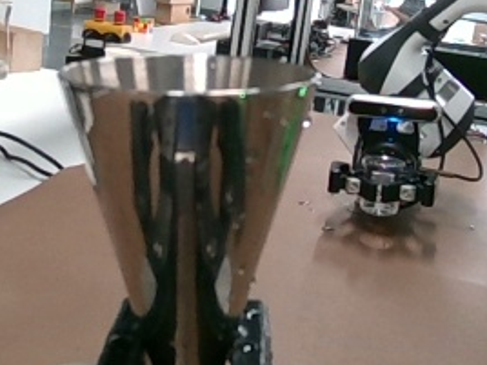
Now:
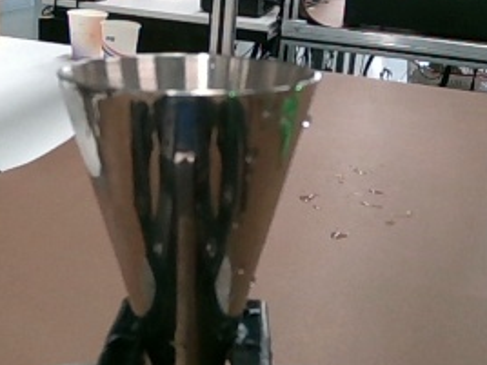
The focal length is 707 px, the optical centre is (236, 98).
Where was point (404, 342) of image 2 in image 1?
[375, 296]
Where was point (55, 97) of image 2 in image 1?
hidden
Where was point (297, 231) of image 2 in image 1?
[298, 225]
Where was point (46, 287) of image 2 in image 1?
[112, 245]
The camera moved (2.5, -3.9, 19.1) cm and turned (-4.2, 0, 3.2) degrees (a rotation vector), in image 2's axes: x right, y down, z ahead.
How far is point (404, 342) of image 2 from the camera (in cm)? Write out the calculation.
Match in image 1: (375, 296)
Lens distortion: small
Corrected for the turn = (375, 296) rotated by (4.2, 0, -3.2) degrees = (382, 233)
Parallax in y = 233 - 342 = -109 px
Pixels from centre = 233 - 98 = 135 px
Depth = (focal length * move down - pixels from centre * move ahead) / parallax = (707 * (-3.9) - 135 * 19.1) / (-109) = (-2757.3 - 2578.5) / (-109) = -5335.8 / (-109) = 49.0 cm
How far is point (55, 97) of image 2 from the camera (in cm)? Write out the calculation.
Match in image 1: hidden, so can't triangulate
Depth by eye ~ 106.0 cm
